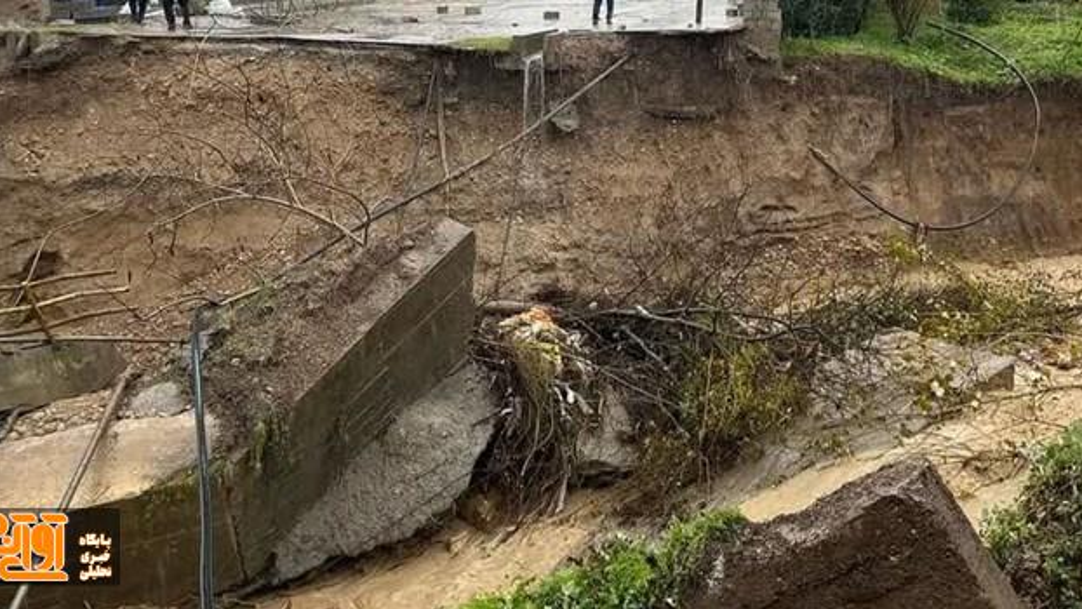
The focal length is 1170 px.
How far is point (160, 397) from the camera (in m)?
6.750
